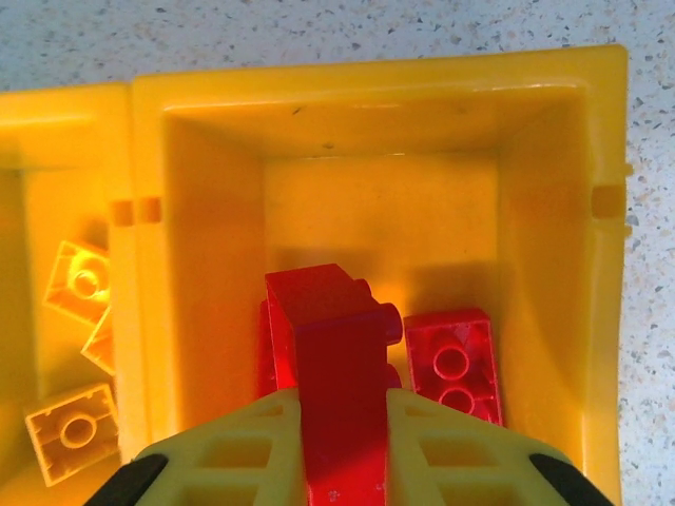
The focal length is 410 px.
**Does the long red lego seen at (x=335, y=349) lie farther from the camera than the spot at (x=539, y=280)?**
no

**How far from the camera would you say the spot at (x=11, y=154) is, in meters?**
0.15 meters

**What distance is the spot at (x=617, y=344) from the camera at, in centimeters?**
10 centimeters

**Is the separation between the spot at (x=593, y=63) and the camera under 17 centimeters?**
yes

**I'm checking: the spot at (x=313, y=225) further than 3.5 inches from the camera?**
yes

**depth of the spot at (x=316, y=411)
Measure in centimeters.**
8 centimeters

